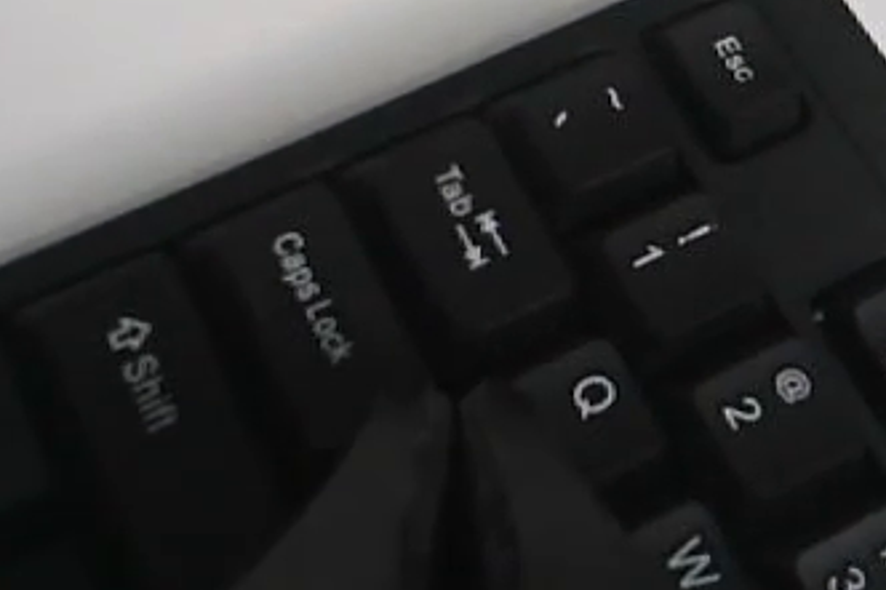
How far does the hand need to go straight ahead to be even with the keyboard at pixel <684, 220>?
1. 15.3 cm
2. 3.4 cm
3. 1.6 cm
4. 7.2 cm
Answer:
2
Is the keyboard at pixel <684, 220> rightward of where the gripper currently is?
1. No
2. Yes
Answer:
2
